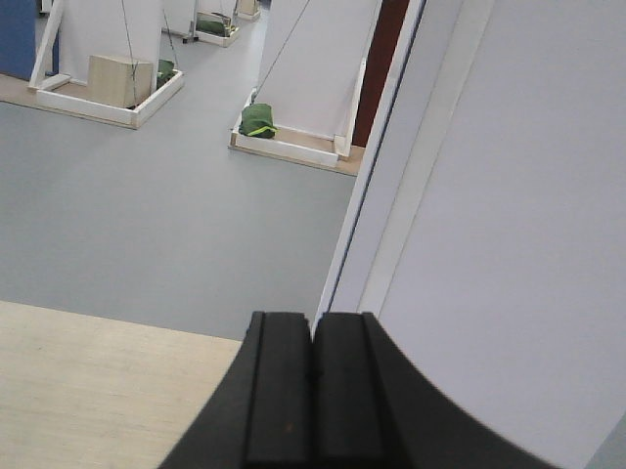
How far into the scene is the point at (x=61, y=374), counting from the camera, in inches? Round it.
47 inches
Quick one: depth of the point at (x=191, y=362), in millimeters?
1313 millimeters
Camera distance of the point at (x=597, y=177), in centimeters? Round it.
50 centimeters
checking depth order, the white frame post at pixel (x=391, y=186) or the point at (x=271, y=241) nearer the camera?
the white frame post at pixel (x=391, y=186)
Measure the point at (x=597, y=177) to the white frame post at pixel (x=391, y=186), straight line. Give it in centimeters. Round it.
21 centimeters
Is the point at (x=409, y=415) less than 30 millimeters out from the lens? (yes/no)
no
